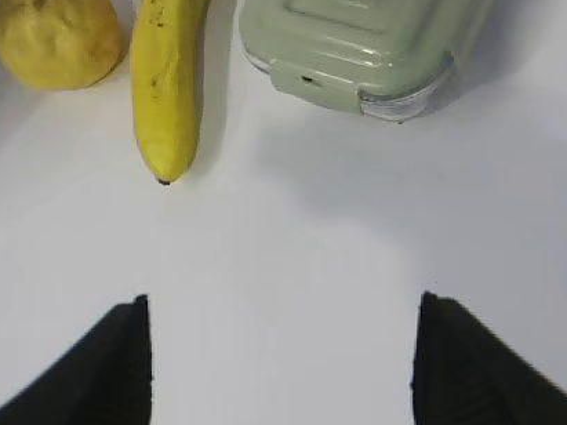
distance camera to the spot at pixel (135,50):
13.9 in
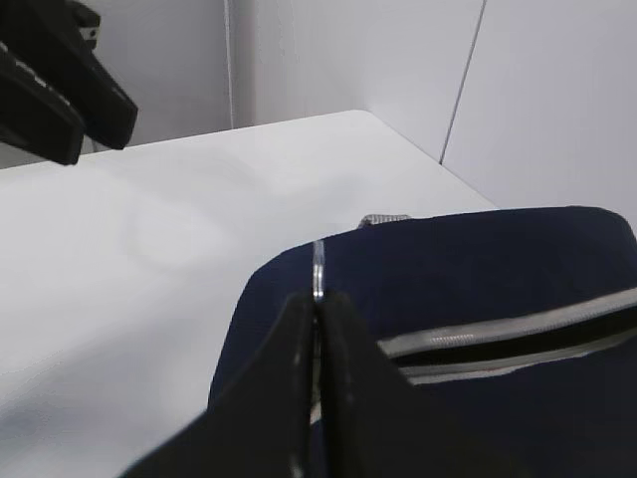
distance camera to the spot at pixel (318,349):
4.2 in
